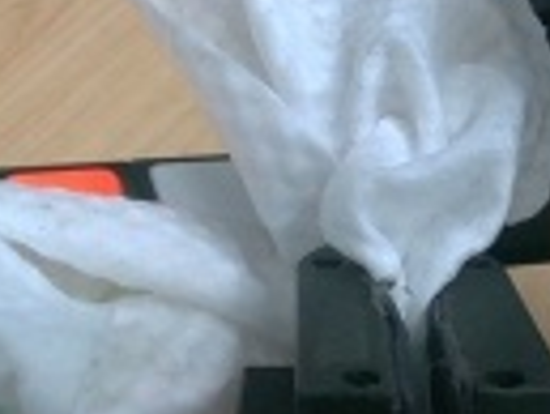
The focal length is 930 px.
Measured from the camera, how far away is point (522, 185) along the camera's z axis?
4.54 inches

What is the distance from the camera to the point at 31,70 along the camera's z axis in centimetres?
30.4

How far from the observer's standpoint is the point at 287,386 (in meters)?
0.093

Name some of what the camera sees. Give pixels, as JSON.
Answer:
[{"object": "cube", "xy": [74, 177]}]

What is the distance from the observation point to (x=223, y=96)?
0.392 ft

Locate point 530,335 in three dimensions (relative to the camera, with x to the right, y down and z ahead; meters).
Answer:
(0.024, 0.012, 0.085)

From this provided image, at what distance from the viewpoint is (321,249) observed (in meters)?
0.111

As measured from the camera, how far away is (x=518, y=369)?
0.079m

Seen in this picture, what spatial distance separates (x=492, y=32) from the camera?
0.115 m

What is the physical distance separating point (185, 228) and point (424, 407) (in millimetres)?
57

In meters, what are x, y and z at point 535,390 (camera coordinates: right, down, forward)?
(0.022, 0.015, 0.075)

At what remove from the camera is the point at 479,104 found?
0.112 meters

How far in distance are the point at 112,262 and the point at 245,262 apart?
0.063ft

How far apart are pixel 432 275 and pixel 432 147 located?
17 millimetres

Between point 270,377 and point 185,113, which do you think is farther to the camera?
point 185,113
